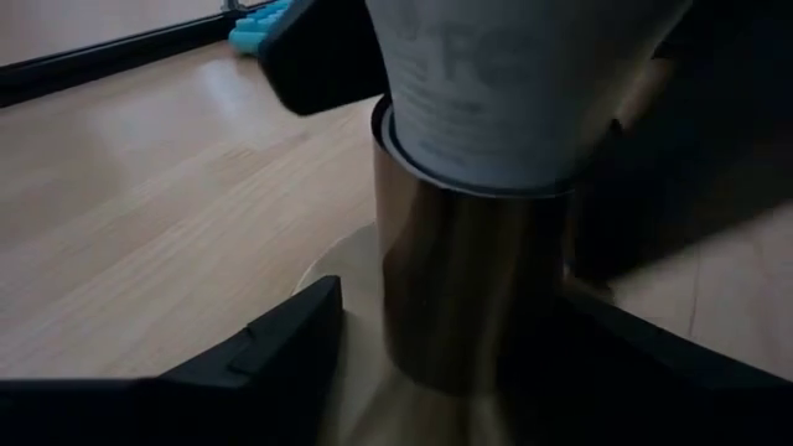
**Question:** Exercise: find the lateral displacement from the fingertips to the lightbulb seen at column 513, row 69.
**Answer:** 4 mm to the right

